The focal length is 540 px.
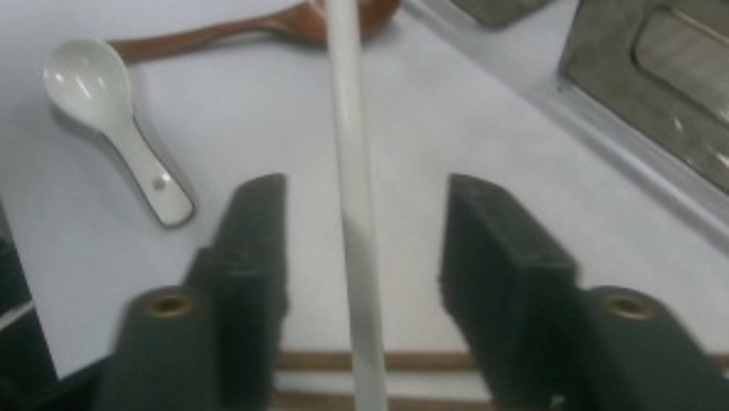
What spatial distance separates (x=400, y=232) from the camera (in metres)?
0.231

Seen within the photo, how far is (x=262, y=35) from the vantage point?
0.303 m

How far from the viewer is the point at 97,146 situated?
0.263m

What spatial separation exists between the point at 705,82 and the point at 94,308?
28.9 cm

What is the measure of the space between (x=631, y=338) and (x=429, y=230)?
168 millimetres

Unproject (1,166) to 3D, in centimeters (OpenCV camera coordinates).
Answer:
(-18.8, -2.0, 26.0)

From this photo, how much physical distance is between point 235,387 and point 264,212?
0.029 meters

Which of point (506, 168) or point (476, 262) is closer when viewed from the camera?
point (476, 262)

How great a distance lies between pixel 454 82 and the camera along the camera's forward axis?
0.909 feet

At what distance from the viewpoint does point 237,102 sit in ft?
0.905

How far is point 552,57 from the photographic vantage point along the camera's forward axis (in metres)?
0.283

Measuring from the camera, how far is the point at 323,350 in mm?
205

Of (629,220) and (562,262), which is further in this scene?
(629,220)

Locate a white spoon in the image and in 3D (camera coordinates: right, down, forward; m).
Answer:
(102, 119), at (-0.135, -0.044, 0.263)

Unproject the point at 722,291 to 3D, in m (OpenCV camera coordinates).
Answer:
(0.133, 0.032, 0.213)

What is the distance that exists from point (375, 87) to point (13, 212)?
19.0cm

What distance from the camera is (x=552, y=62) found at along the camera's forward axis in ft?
0.921
